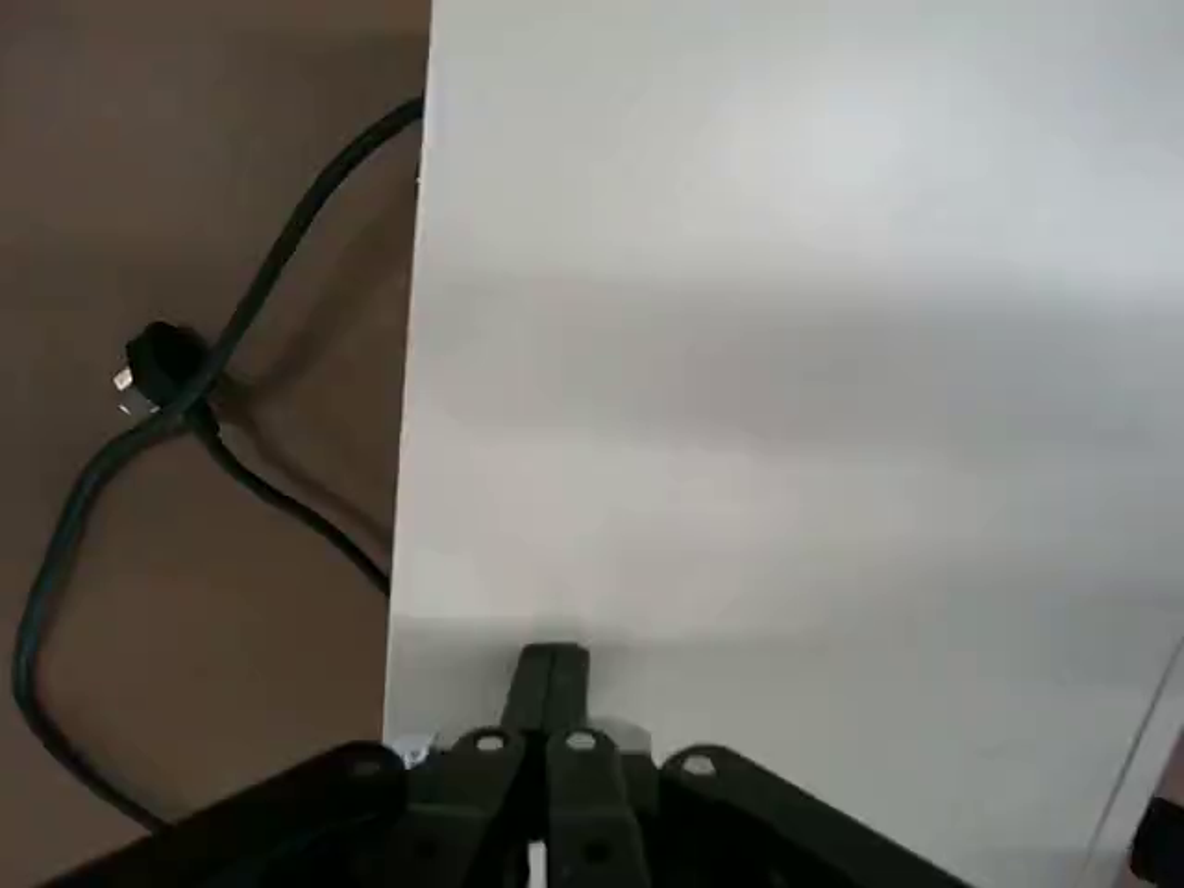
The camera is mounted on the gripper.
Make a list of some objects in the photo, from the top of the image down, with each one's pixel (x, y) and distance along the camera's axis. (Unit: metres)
1. black plastic part: [163, 357], 0.309 m
2. black power cable: [174, 417], 0.308 m
3. black power cable: [208, 433], 0.319 m

